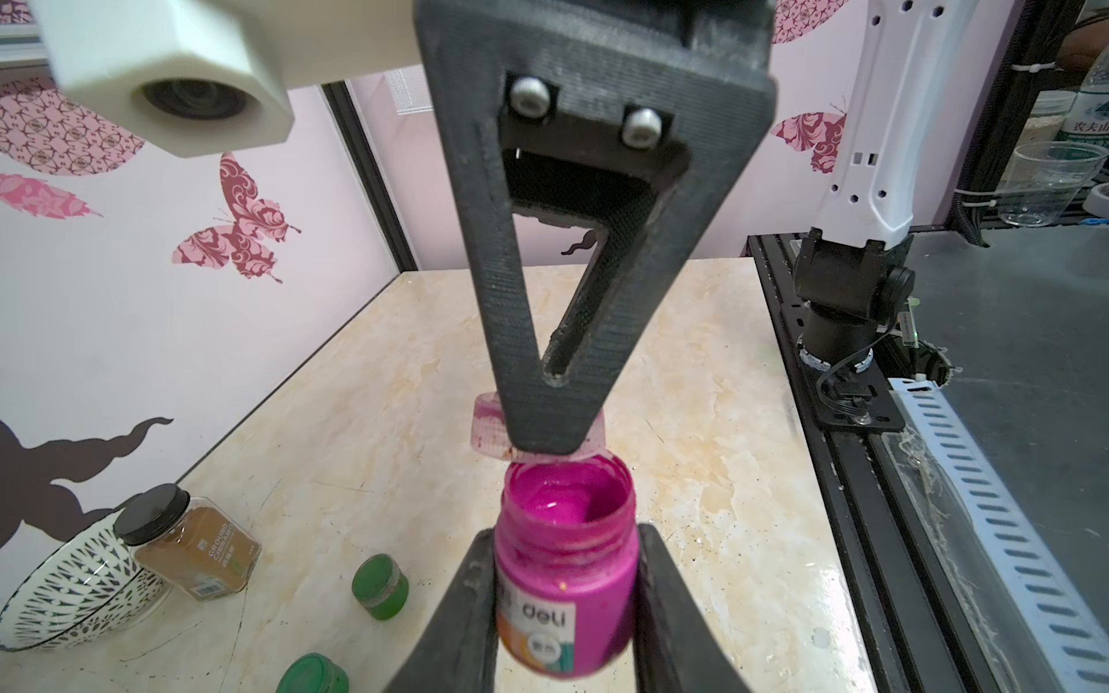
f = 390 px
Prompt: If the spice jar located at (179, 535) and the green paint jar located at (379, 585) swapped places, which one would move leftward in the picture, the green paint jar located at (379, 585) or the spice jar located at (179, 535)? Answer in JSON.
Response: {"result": "the green paint jar"}

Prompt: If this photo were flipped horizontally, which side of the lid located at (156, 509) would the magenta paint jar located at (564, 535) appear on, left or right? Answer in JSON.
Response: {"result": "left"}

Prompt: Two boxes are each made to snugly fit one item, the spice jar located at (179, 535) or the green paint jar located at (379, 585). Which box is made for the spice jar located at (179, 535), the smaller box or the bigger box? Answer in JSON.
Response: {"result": "the bigger box"}

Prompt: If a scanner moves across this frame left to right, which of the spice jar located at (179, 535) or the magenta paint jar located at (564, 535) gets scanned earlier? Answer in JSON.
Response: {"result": "the spice jar"}

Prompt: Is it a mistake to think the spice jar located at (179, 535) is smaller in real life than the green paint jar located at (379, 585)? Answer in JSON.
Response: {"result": "yes"}

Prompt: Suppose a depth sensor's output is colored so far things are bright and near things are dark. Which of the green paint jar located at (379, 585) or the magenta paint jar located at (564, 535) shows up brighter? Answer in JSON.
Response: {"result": "the green paint jar"}

